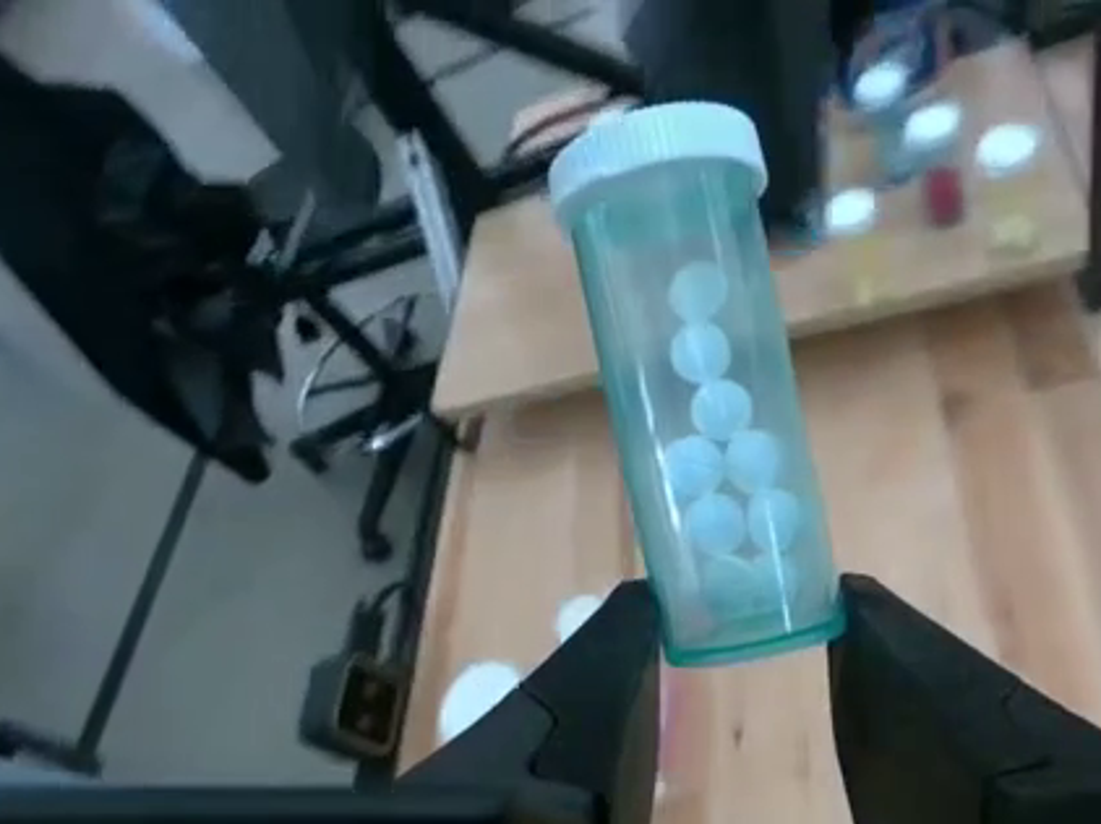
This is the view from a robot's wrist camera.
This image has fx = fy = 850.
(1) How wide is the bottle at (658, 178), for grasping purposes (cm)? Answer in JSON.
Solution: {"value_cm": 2.2}
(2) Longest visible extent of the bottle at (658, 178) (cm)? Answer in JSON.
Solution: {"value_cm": 6.3}
